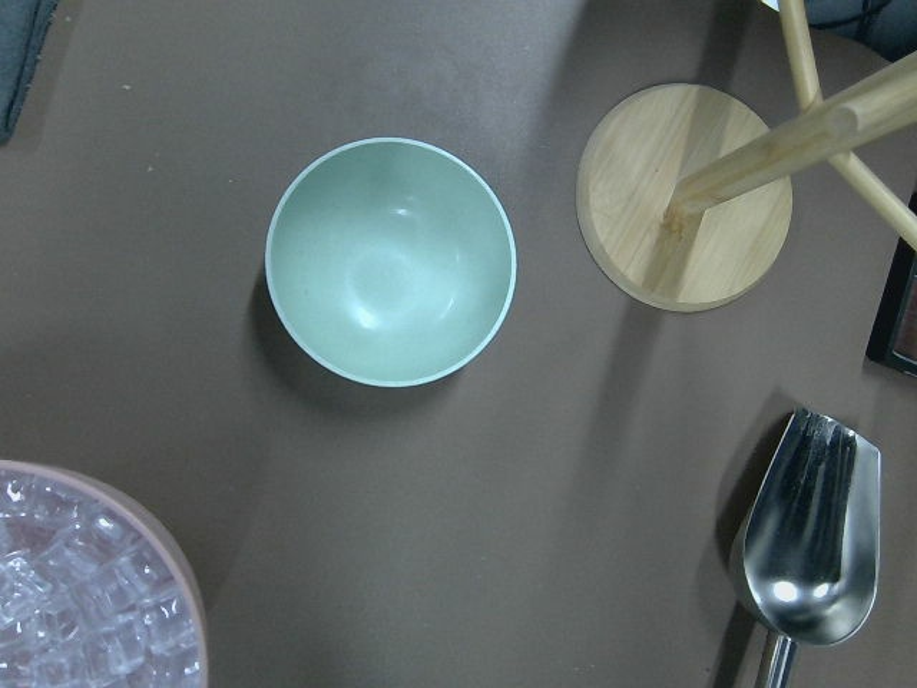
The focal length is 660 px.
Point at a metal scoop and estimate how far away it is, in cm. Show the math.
Position in the image: (807, 541)
Edges: (803, 642), (807, 411)
Size in the image = √((807 − 803)² + (642 − 411)²) = 231 px
True size ≈ 14.4 cm
Distance from the camera = focal length × true size ÷ size in the image = 660 × 14.4 ÷ 231 = 41.1 cm
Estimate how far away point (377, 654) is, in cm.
40.1
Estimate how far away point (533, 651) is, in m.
0.417
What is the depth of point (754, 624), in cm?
44.2
